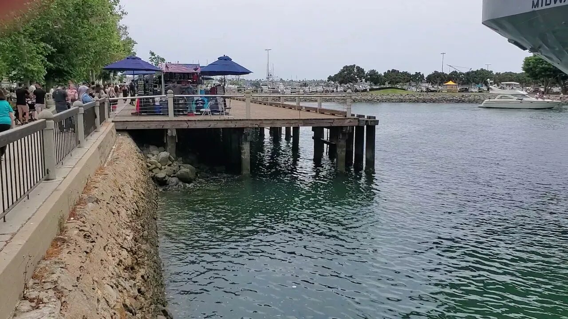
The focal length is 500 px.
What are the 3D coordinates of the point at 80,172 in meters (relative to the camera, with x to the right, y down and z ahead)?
(-3.29, 0.21, 8.05)

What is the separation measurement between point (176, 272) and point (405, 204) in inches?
322

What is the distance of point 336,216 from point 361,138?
8.09m

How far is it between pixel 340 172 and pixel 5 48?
42.6 ft

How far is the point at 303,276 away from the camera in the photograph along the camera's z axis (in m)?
9.77

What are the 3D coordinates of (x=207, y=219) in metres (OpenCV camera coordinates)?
(-2.06, 1.62, 13.48)

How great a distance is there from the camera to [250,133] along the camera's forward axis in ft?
63.8

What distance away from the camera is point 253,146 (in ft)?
97.1

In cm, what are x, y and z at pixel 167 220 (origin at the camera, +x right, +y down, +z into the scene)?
(-308, 163, 1322)

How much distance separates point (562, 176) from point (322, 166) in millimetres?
9841

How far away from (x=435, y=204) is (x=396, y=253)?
16.6ft

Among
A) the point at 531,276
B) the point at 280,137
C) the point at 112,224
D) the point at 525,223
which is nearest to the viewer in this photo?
the point at 112,224

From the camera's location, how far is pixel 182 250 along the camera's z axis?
1102 cm

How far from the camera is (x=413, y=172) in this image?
2125 centimetres

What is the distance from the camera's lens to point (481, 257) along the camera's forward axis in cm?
1080

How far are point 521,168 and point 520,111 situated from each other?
173 ft

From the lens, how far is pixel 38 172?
6.74 m

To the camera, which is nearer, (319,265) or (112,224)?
(112,224)

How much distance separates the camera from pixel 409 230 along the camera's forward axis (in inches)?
504

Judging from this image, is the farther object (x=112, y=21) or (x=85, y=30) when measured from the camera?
(x=112, y=21)

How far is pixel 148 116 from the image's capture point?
19.2 m

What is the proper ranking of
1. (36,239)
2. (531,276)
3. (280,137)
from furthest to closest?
1. (280,137)
2. (531,276)
3. (36,239)

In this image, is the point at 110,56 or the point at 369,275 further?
the point at 110,56
